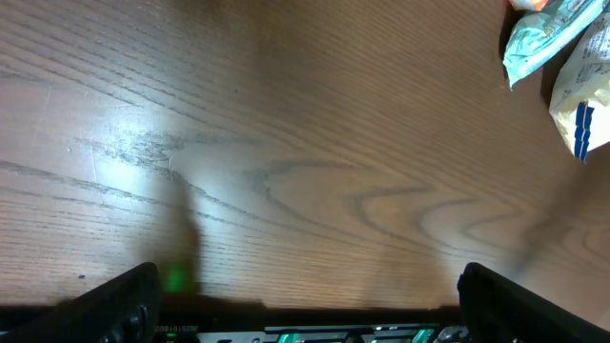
<question>the depth at the green packet?</question>
<answer>271 millimeters</answer>
<question>Which way and how far, horizontally and vertically, to line the fingers up with the green packet?</question>
<answer>right by 212 millimeters, then up by 66 millimeters</answer>
